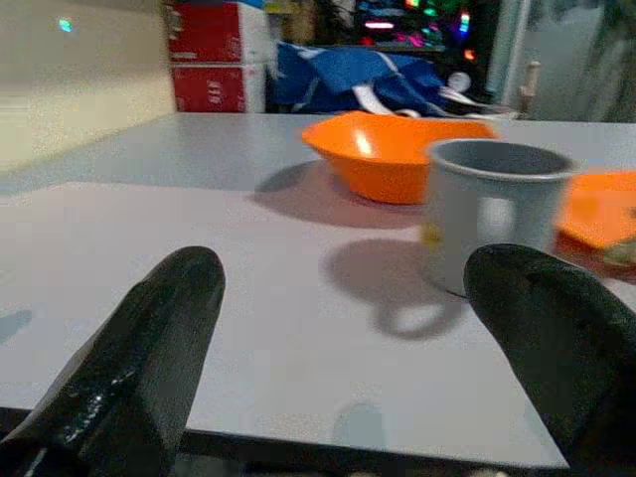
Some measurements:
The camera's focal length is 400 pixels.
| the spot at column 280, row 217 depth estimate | 359 millimeters |
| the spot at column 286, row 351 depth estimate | 207 millimeters |
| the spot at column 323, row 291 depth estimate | 254 millimeters |
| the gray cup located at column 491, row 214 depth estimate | 212 millimeters |
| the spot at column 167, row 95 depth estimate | 823 millimeters |
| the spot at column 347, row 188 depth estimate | 421 millimeters |
